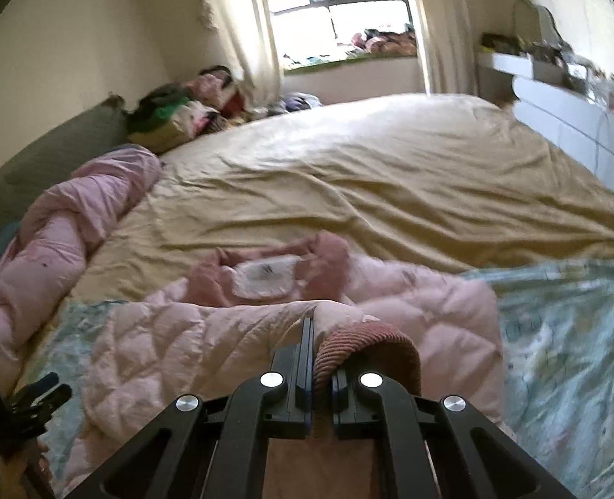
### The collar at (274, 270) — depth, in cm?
About 37.8 cm.

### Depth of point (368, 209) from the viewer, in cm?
About 47.1 cm.

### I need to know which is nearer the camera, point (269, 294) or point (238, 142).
Point (269, 294).

